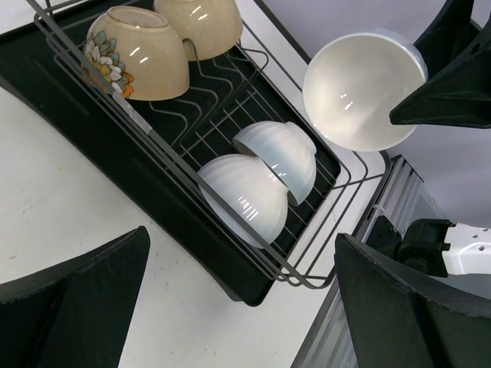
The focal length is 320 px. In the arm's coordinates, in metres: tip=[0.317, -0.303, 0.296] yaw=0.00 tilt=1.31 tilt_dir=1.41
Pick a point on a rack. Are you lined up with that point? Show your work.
Rack: at (115, 165)
Going straight down, the gripper lands at: (126, 291)
Gap right in the image ≈ -0.040 m
Gap up in the image ≈ 0.136 m
Image right, in the arm's axes = (cos(yaw), sin(yaw)) = (cos(0.00), sin(0.00)) = (1.000, 0.000)
Image up, in the arm's axes = (-sin(yaw), cos(yaw)) = (0.000, 1.000)
Move = gap right * image right + gap up * image up = -0.040 * (1.000, 0.000) + 0.136 * (0.000, 1.000) = (-0.040, 0.136) m
Goal = tip + move = (0.317, -0.303) + (-0.040, 0.136) = (0.277, -0.167) m
Distance to move = sqrt((-0.040)^2 + 0.136^2) = 0.142 m
Lined up (within 0.02 m)? 0.142 >= 0.02, so no
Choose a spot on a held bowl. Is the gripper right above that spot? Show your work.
Held bowl: at (362, 92)
Going straight down, the gripper lands at: (126, 291)
Gap right in the image ≈ 0.147 m
Gap up in the image ≈ 0.175 m
Image right, in the arm's axes = (cos(yaw), sin(yaw)) = (cos(0.00), sin(0.00)) = (1.000, 0.000)
Image up, in the arm's axes = (-sin(yaw), cos(yaw)) = (0.000, 1.000)
Move = gap right * image right + gap up * image up = 0.147 * (1.000, 0.000) + 0.175 * (0.000, 1.000) = (0.147, 0.175) m
Goal = tip + move = (0.317, -0.303) + (0.147, 0.175) = (0.464, -0.128) m
Distance to move = sqrt(0.147^2 + 0.175^2) = 0.229 m
Lined up (within 0.02 m)? 0.229 >= 0.02, so no
